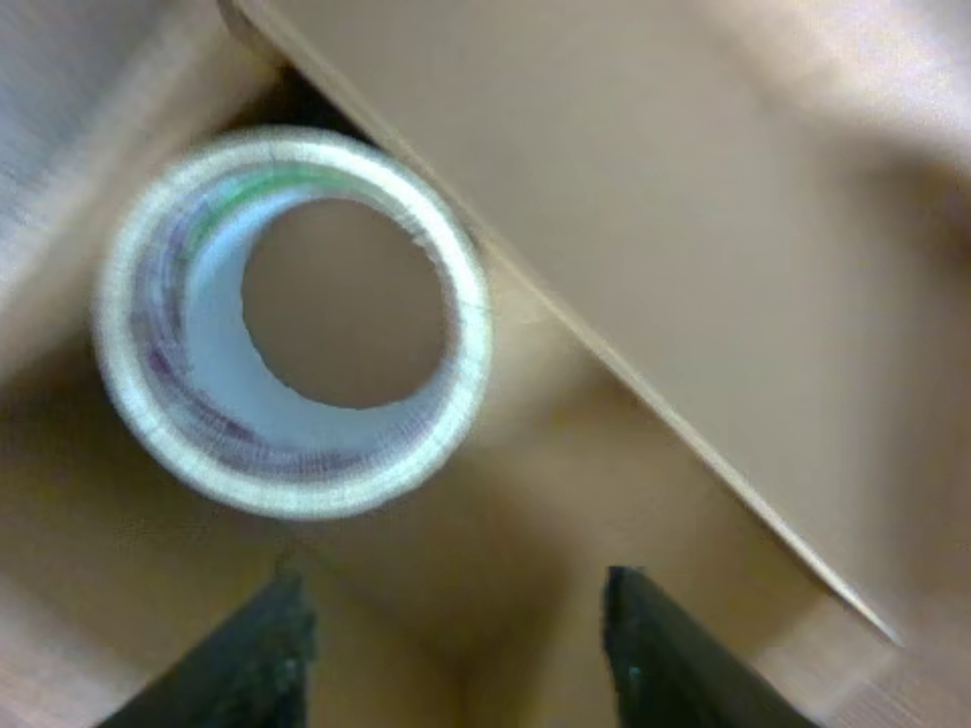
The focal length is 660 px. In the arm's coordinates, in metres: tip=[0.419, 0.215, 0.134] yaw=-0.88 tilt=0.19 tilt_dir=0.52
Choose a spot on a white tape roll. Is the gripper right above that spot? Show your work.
White tape roll: pixel (292, 456)
Spot straight below the gripper: (454, 426)
Offset right in the picture ≈ -0.047 m
Offset up in the picture ≈ -0.017 m
Picture right, in the arm's axes = (cos(yaw), sin(yaw)) = (cos(-0.88), sin(-0.88)) = (0.637, -0.771)
Picture up, in the arm's axes = (-sin(yaw), cos(yaw)) = (0.771, 0.637)
Move = offset right * picture right + offset up * picture up = -0.047 * (0.637, -0.771) + (-0.017) * (0.771, 0.637) = (-0.043, 0.025) m
New position = tip + move = (0.419, 0.215) + (-0.043, 0.025) = (0.376, 0.240) m
Distance to move = sqrt((-0.043)^2 + 0.025^2) = 0.050 m
Lined up (within 0.02 m)? 0.050 >= 0.02, so no
